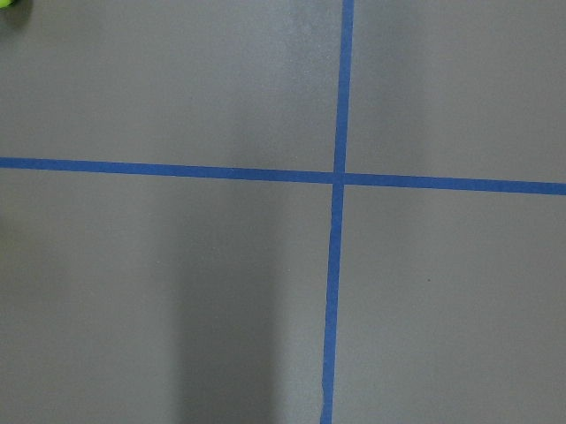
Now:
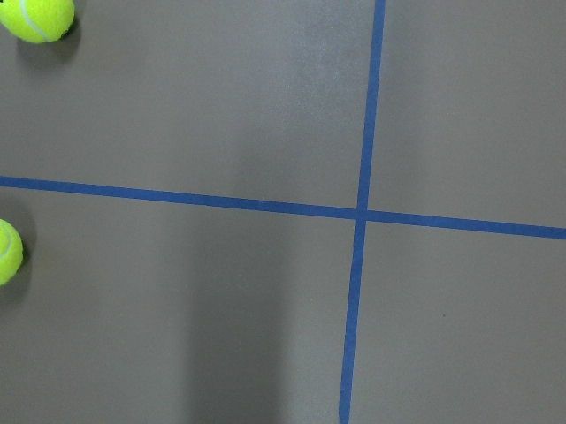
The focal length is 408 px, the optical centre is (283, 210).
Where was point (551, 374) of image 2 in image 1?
[543, 336]
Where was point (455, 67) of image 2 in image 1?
[433, 15]
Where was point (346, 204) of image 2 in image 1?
[322, 168]
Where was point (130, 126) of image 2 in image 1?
[90, 96]
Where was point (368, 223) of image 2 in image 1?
[346, 186]
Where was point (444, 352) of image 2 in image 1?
[430, 318]
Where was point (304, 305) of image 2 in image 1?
[282, 276]
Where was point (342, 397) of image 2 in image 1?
[326, 369]
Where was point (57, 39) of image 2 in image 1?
[7, 5]
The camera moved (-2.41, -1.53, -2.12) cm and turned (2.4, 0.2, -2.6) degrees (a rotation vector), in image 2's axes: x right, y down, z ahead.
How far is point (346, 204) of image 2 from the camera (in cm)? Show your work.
Match in image 1: (322, 168)
Lens distortion: small
With the camera's turn undone = (322, 168) rotated by (-2.4, -0.2, 2.6) degrees = (322, 187)
Parallax in x = 322 - 346 = -24 px
Pixels from centre = 322 - 283 = 39 px
Depth = (focal length · move right - pixels from centre · move ahead) / parallax = (408 · (-2.41) - 39 · (-2.12)) / (-24) = (-983.28 - (-82.68)) / (-24) = -900.6 / (-24) = 37.5 cm
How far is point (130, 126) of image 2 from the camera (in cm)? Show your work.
Match in image 1: (90, 96)
Lens distortion: small
With the camera's turn undone = (90, 96) rotated by (-2.4, -0.2, 2.6) degrees = (95, 106)
Parallax in x = 95 - 130 = -35 px
Pixels from centre = 95 - 283 = -188 px
Depth = (focal length · move right - pixels from centre · move ahead) / parallax = (408 · (-2.41) - (-188) · (-2.12)) / (-35) = (-983.28 - 398.56) / (-35) = -1381.84 / (-35) = 39.5 cm
